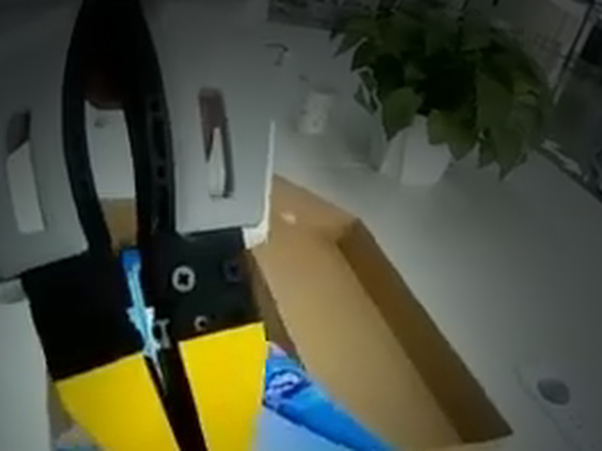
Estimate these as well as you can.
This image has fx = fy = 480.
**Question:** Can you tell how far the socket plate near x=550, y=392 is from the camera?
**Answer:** 0.439 meters.

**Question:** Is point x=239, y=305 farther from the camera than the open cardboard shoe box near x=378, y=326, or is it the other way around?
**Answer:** The open cardboard shoe box near x=378, y=326.

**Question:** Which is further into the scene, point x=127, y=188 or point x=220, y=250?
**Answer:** Point x=127, y=188.

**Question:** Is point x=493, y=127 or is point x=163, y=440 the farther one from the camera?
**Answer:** Point x=493, y=127.

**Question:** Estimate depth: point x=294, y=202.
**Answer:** 0.506 meters.

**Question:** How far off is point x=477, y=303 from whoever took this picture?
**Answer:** 0.551 meters.

